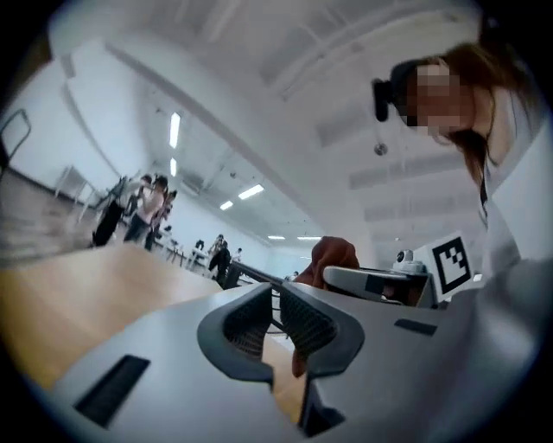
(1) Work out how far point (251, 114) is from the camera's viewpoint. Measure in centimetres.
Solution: 141.3 centimetres
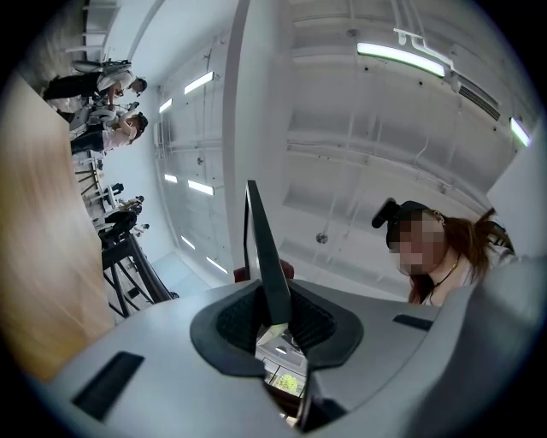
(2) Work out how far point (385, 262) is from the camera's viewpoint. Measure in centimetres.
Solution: 218.7 centimetres
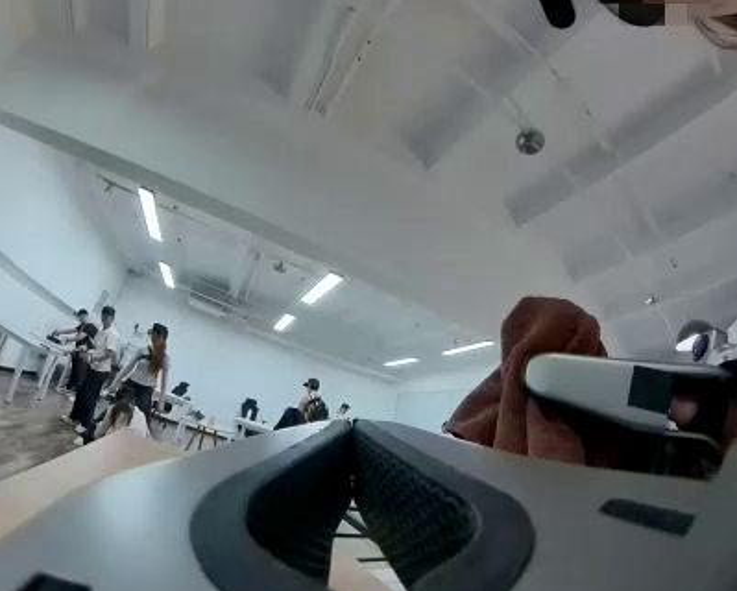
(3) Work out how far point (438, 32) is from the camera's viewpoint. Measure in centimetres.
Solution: 154.9 centimetres
